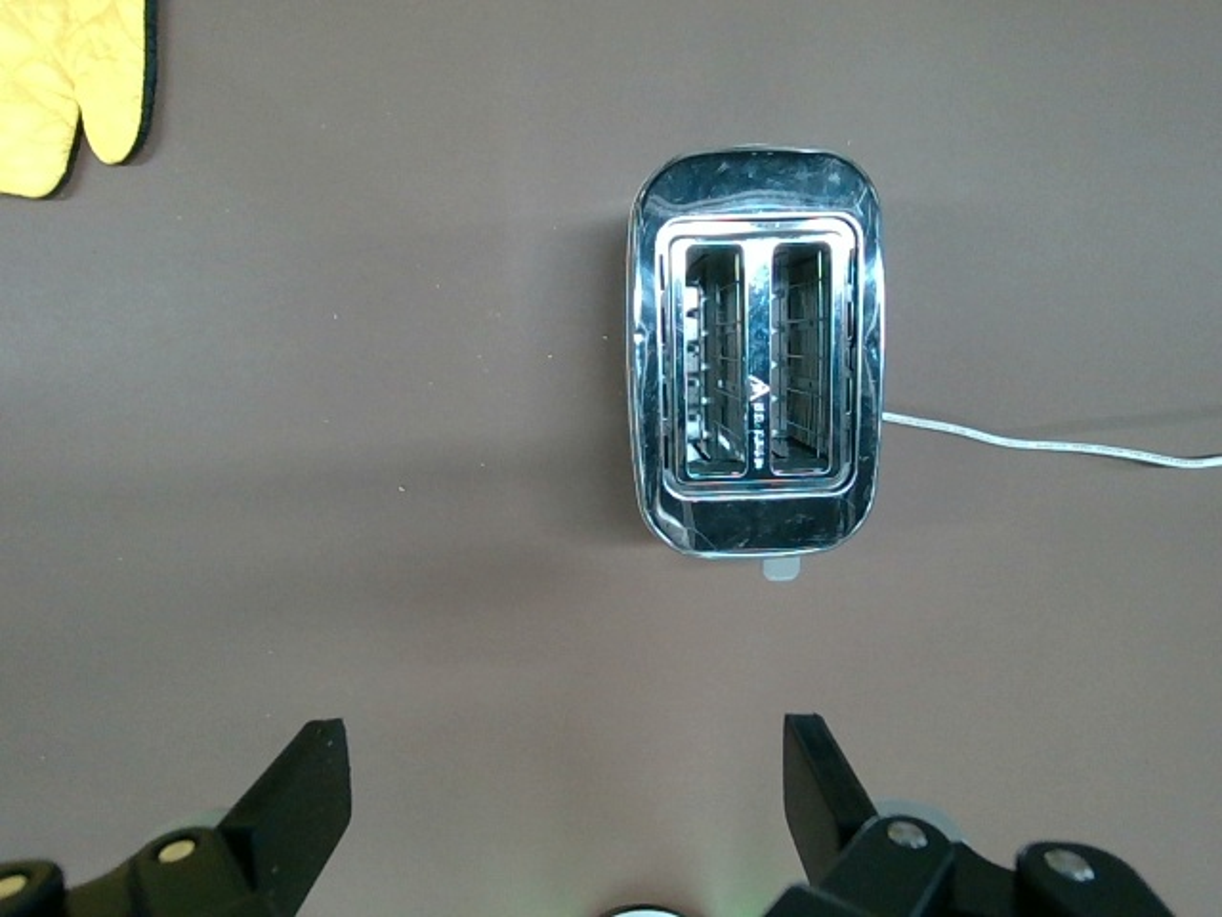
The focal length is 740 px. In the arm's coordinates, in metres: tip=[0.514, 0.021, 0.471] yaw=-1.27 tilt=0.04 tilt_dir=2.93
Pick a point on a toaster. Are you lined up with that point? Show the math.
Toaster: at (758, 373)
Where the gripper would land: (607, 449)
Error right in the picture ≈ 0.097 m
Error up in the picture ≈ 0.069 m
Picture right, in the arm's axes = (cos(yaw), sin(yaw)) = (cos(-1.27), sin(-1.27)) = (0.296, -0.955)
Picture up, in the arm's axes = (-sin(yaw), cos(yaw)) = (0.955, 0.296)
Move = error right × picture right + error up × picture up = 0.097 × (0.296, -0.955) + 0.069 × (0.955, 0.296) = (0.095, -0.072) m
Goal = tip + move = (0.514, 0.021) + (0.095, -0.072) = (0.609, -0.051) m
Length of the move = √(0.095² + (-0.072)²) = 0.119 m
Lined up (within 0.02 m)? 0.119 ≥ 0.02, so no
